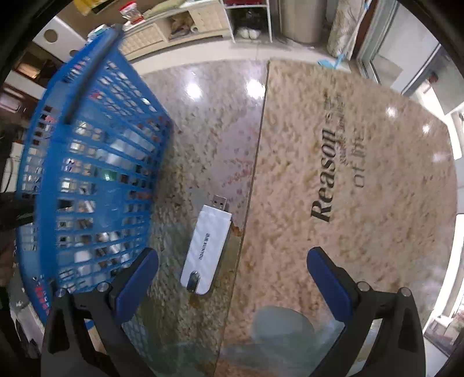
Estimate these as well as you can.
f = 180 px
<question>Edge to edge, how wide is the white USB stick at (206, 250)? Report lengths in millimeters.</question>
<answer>About 34 mm across.</answer>
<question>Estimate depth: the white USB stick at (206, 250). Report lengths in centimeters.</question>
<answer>Estimated at 17 cm.</answer>
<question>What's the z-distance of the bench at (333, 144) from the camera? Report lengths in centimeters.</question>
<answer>Somewhere near 17 cm.</answer>
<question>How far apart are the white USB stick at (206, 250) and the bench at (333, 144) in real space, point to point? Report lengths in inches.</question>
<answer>My estimate is 7 in.</answer>
